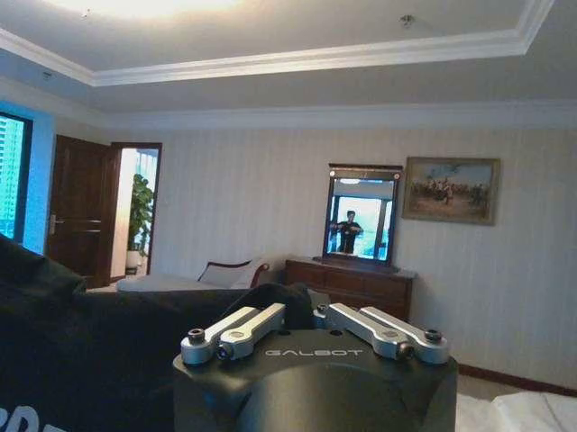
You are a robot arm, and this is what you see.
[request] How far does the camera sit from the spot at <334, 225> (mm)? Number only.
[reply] 3694
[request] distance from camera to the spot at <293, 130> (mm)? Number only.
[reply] 3929
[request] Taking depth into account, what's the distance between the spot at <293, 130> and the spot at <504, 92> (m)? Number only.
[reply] 2.009
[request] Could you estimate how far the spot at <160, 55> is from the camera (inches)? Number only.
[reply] 122.4
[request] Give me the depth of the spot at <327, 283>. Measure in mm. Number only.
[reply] 3232
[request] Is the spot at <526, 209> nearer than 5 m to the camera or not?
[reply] Yes
